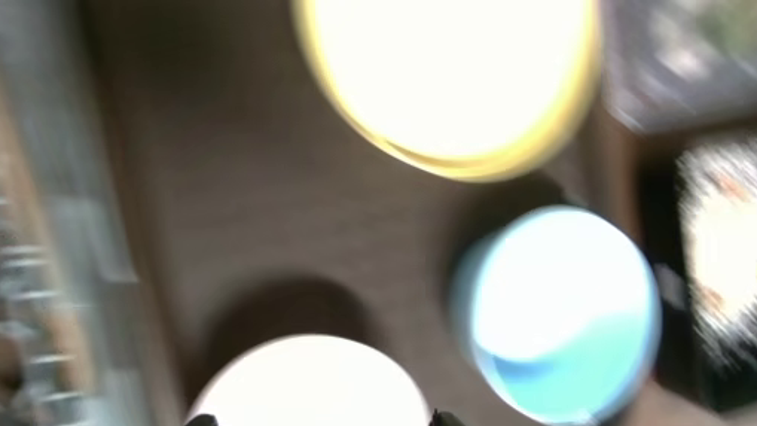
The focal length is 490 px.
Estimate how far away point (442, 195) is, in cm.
29.8
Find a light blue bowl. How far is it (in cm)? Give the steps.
Position in the image: (555, 295)
Edges: (478, 367), (649, 268)
Apparent span = sqrt((649 - 478)^2 + (367 - 268)^2) = 198 px
True span: about 11.6 cm
Depth = focal length * true span / apparent span = 490 * 11.6 / 198 = 28.7 cm
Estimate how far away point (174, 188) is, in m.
0.26
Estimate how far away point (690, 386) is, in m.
0.32
